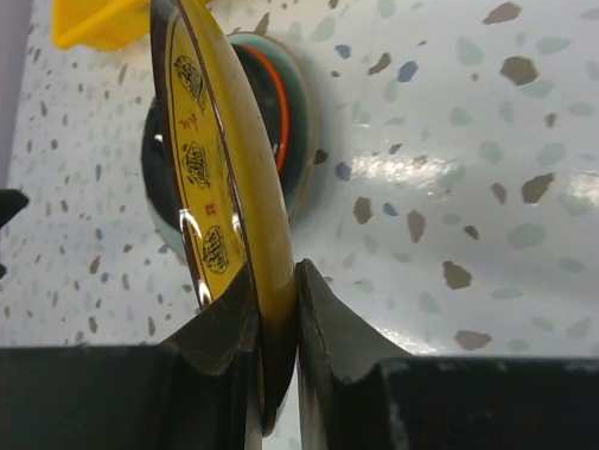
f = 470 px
depth difference (the spot at pixel column 129, row 21 farther than the spot at pixel column 453, row 329) ... 0.170 m
the spot at pixel column 437, row 278 distance from viewpoint ... 0.297 m
lens-to-spot at pixel column 459, row 166 distance ... 0.292 m
lens-to-spot at pixel column 12, row 194 distance ... 0.315 m
range to the spot at pixel column 148, row 265 ... 0.471 m
the spot at pixel column 284, row 76 depth (from camera) ... 0.335 m
distance the spot at pixel column 148, row 265 to the spot at pixel column 453, row 329 ... 0.307 m
